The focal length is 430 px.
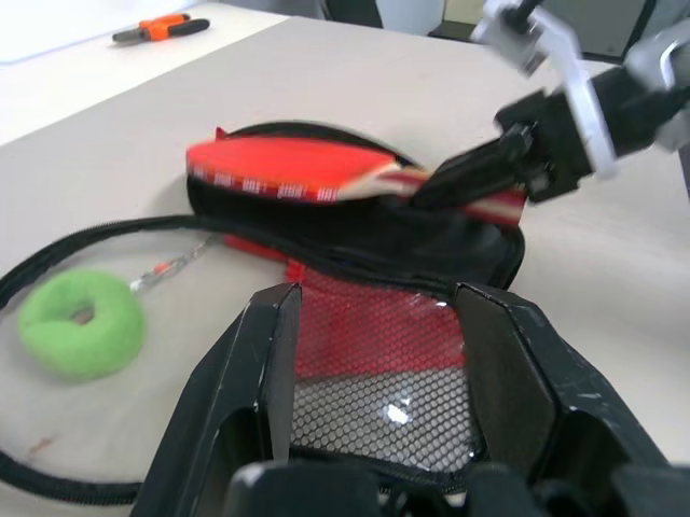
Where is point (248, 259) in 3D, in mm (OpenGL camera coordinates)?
(-63, 1, -278)

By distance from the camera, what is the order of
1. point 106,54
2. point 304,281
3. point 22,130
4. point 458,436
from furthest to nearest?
point 106,54
point 22,130
point 304,281
point 458,436

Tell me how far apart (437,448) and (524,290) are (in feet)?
0.456

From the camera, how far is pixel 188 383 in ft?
0.217

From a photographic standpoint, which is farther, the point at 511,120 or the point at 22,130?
the point at 22,130

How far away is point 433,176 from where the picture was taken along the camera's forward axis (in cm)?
26.7

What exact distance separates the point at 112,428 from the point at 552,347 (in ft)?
0.649

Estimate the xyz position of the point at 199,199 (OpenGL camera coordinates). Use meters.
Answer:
(-0.104, 0.044, -0.304)

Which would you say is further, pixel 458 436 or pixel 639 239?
pixel 639 239

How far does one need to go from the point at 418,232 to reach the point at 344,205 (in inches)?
2.13

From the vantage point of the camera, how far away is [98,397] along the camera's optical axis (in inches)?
7.97

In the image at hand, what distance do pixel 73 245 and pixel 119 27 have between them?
1.853 ft

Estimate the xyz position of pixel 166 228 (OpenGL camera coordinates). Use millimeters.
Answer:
(-117, 21, -279)

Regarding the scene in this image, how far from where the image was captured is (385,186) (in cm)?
27.9

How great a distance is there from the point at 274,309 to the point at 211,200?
0.245m

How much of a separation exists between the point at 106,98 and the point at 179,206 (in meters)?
0.232

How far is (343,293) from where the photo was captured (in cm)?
23.4

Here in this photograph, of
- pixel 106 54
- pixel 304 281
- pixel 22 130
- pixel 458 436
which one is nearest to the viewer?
pixel 458 436

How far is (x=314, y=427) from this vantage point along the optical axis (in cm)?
17.4

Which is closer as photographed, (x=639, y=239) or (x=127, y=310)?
(x=127, y=310)

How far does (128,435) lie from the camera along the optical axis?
0.192 m

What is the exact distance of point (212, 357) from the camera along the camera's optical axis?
0.070 meters

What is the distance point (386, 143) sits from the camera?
0.386 metres
